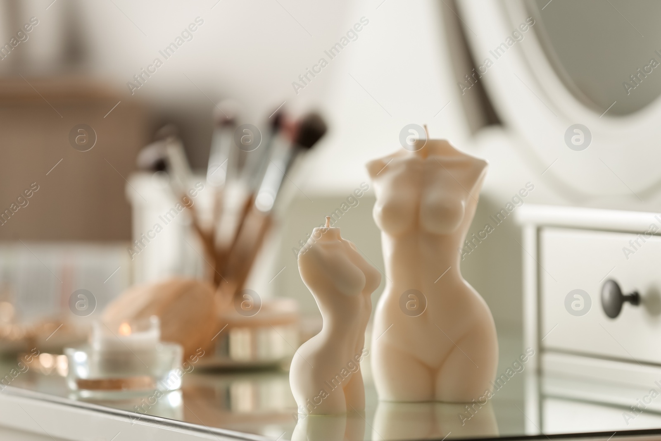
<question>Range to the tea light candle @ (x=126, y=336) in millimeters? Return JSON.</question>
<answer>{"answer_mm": 618}</answer>
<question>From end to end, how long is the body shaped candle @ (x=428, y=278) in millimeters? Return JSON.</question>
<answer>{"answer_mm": 124}</answer>
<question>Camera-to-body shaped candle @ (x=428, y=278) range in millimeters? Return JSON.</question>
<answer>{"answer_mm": 559}</answer>
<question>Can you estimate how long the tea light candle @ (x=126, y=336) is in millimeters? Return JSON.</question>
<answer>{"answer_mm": 36}</answer>
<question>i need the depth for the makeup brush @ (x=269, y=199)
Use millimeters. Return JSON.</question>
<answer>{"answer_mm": 809}</answer>
